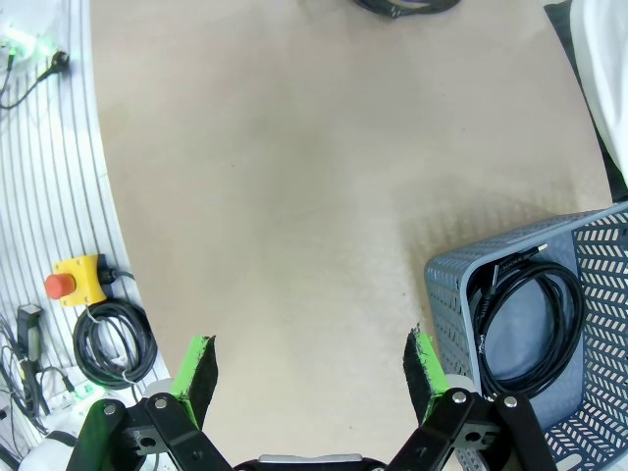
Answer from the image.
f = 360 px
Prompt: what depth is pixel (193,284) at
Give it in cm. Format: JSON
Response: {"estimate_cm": 36.2}

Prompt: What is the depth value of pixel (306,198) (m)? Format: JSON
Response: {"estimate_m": 0.355}

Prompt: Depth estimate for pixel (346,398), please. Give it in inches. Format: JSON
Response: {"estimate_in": 14.4}

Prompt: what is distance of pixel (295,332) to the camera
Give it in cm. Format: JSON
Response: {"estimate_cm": 36.3}

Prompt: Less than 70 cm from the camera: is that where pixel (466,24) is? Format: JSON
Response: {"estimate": true}

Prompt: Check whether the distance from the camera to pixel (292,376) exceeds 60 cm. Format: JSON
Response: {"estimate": false}

